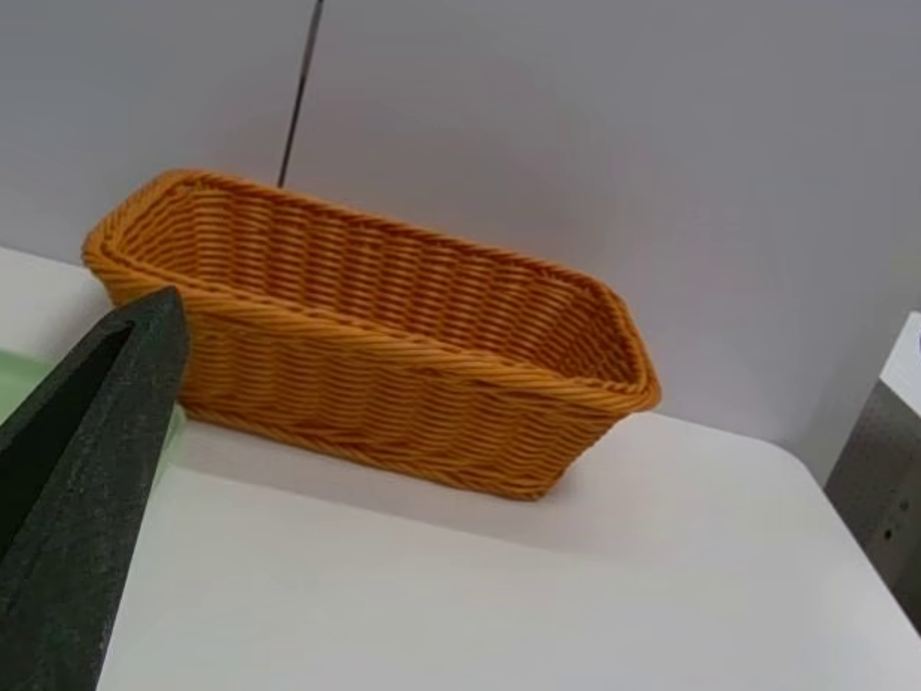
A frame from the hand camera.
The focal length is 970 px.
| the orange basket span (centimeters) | 26.4 |
